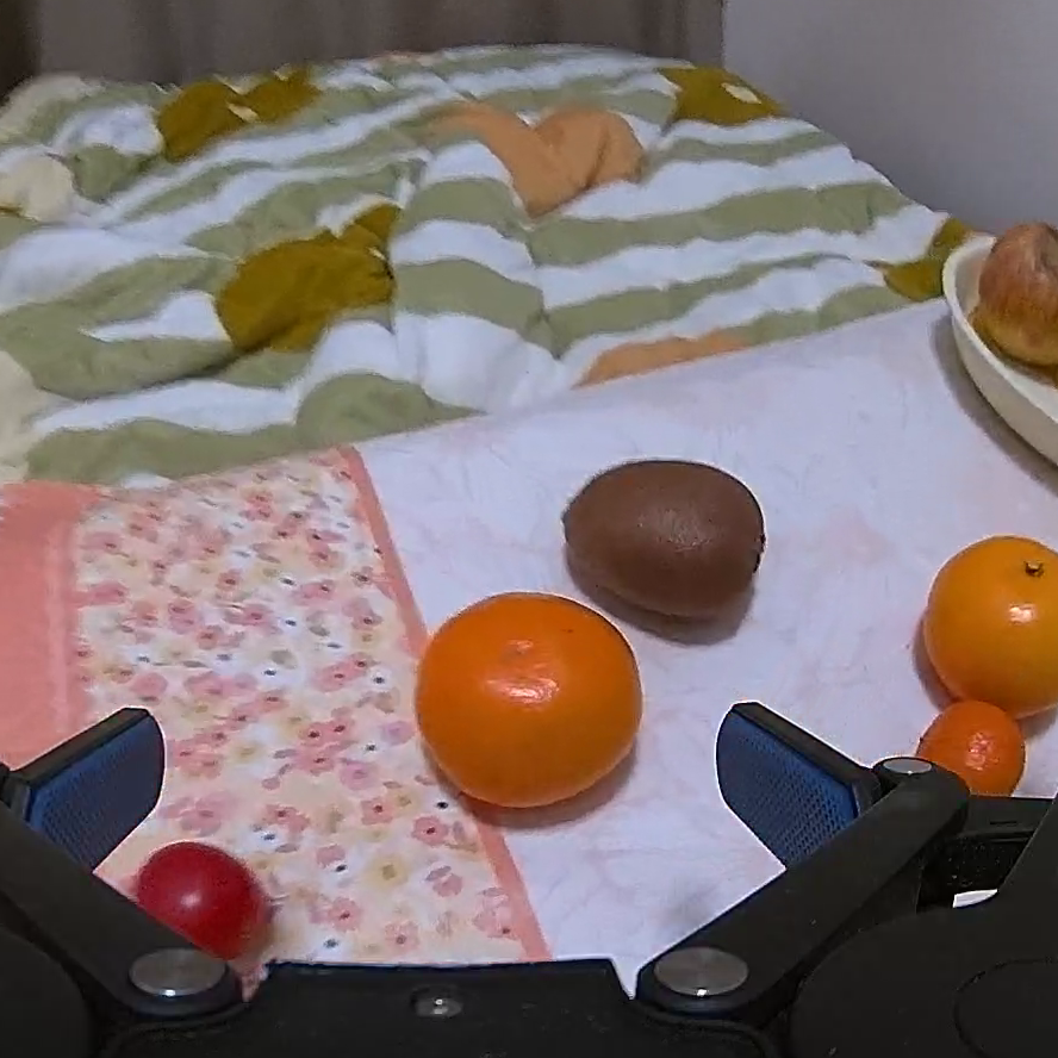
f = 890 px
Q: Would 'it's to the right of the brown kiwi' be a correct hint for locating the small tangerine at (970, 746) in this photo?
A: yes
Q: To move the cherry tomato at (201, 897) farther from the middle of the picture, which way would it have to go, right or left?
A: left
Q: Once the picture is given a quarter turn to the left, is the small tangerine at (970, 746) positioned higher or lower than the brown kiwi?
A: higher
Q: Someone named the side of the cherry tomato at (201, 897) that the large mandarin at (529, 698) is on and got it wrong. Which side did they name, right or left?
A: left
